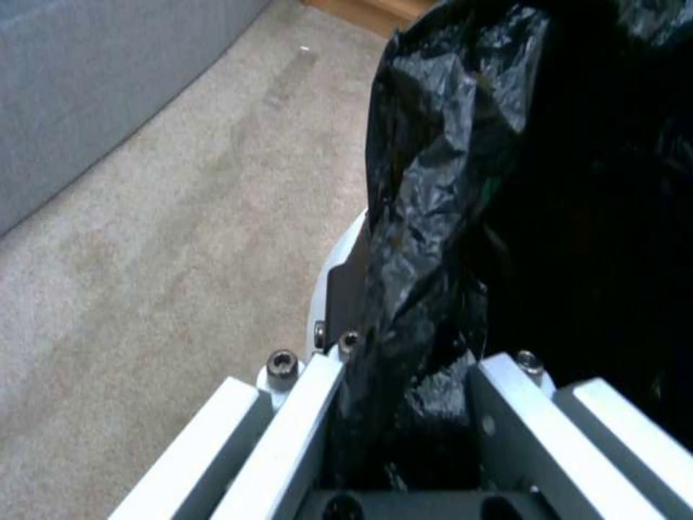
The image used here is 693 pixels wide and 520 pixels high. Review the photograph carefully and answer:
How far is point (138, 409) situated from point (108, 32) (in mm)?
391

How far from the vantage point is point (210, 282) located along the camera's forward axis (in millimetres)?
462

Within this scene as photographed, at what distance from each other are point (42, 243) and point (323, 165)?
40.3 cm

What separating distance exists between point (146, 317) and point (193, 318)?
54 millimetres

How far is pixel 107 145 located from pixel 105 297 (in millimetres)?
209

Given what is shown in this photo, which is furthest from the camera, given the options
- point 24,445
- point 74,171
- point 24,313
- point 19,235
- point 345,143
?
point 345,143

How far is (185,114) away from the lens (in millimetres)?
628

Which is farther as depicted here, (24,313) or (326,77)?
(326,77)

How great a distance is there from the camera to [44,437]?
1.123 ft

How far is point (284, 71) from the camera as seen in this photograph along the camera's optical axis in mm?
764

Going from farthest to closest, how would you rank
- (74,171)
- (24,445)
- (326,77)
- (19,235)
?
(326,77) > (74,171) > (19,235) > (24,445)

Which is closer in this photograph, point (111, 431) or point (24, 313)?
point (111, 431)

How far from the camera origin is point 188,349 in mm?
411

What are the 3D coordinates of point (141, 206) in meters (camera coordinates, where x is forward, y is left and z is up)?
(0.507, 0.294, 0.059)

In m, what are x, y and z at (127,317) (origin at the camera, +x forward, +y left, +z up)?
(0.419, 0.260, -0.050)

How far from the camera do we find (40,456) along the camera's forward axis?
1.096ft

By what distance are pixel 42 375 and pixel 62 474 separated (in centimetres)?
8.9

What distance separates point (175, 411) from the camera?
37.5 cm

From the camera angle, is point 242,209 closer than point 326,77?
Yes

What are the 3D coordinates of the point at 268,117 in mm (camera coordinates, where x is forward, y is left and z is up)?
(668, 148, 203)

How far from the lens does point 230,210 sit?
0.532 meters

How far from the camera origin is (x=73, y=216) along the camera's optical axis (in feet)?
1.560

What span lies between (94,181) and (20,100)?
4.58 inches
